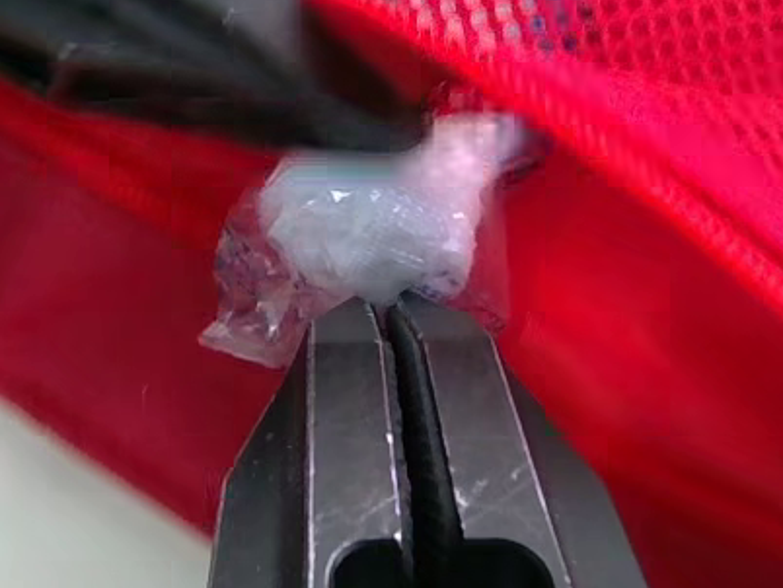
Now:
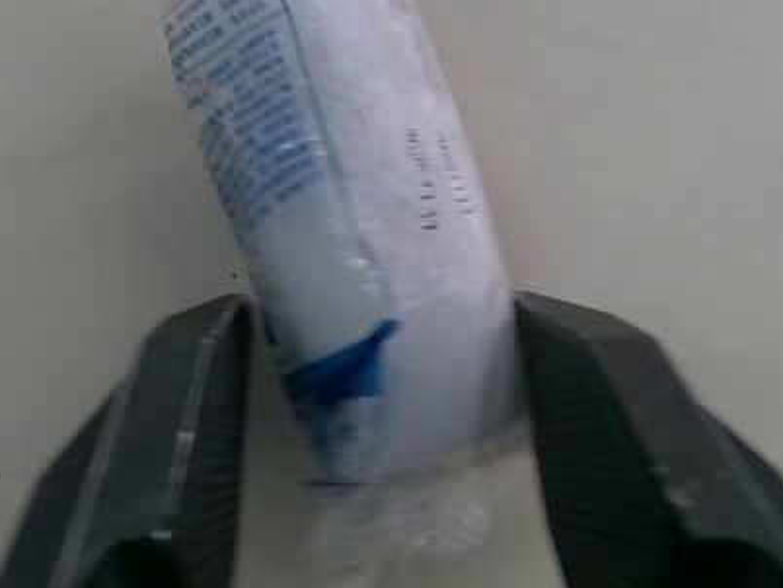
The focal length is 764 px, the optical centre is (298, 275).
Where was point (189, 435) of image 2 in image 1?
on the gripper
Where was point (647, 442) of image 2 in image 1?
on the gripper
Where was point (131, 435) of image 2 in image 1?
on the gripper
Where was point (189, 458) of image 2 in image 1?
on the gripper
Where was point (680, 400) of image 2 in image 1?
on the gripper
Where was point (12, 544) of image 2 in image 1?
on the gripper
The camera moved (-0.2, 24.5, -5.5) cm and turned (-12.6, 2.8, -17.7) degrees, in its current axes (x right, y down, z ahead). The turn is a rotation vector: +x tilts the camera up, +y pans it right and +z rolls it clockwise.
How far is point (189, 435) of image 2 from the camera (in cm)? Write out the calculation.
Match in image 1: it moves with the camera, so can't triangulate
Depth by eye ≈ 7.2 cm
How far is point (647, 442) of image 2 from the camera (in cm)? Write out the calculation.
Match in image 1: it moves with the camera, so can't triangulate
Depth by eye ≈ 6.5 cm
